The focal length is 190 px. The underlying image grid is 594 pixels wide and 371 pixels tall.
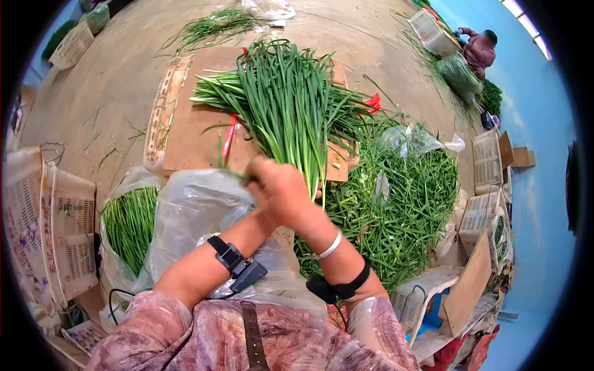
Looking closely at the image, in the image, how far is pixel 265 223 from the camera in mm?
335

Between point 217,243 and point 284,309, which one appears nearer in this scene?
point 284,309

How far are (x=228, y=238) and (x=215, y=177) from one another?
121 mm

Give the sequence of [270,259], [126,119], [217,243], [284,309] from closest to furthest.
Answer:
[284,309] → [217,243] → [270,259] → [126,119]

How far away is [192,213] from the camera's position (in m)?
0.317

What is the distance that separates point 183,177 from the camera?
0.327 m

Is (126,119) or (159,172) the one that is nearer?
(159,172)

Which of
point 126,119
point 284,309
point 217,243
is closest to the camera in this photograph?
point 284,309

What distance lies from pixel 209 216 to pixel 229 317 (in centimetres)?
20.6

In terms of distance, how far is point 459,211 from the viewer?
879 mm

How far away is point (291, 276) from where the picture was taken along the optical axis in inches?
15.87

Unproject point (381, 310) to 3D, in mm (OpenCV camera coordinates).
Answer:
(136, 187, 221)

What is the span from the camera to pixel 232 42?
0.849 metres

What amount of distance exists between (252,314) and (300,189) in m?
0.189

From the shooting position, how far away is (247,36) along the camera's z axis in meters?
0.878

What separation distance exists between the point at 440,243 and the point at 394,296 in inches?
20.57

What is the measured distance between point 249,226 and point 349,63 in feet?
3.860

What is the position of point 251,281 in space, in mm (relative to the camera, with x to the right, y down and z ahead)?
(-69, 159, 288)

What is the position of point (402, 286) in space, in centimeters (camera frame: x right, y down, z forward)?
(52.1, 46.7, 69.1)

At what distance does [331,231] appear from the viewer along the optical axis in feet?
0.876

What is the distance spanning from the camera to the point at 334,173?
1.489ft

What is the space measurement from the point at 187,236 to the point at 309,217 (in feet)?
0.764

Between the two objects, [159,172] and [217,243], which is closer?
[217,243]
